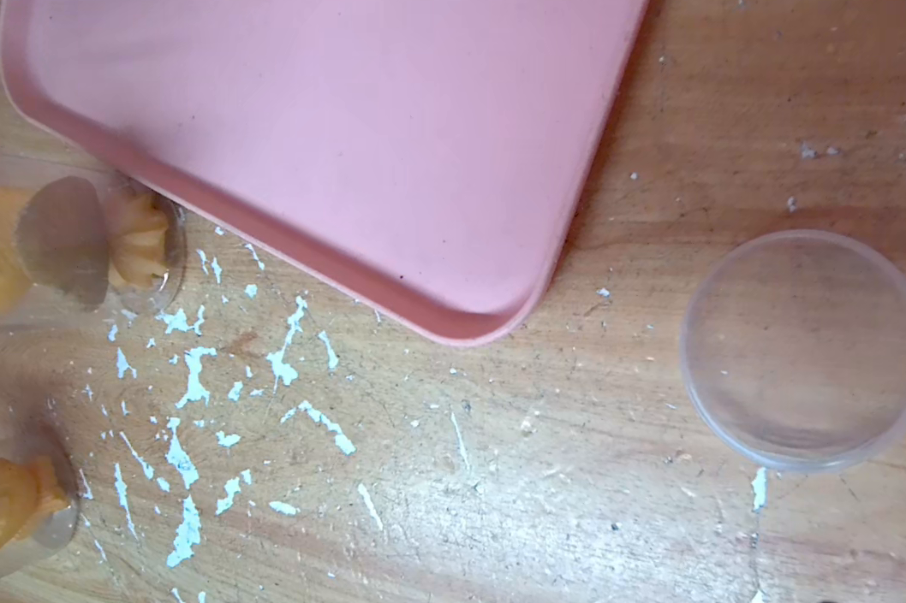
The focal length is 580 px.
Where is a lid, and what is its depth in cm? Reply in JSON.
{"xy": [809, 328], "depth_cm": 16.8}
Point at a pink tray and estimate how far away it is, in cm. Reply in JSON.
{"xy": [369, 117], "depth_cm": 21.8}
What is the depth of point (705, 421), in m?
0.181
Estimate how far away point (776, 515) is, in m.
0.175
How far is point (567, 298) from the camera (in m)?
0.196
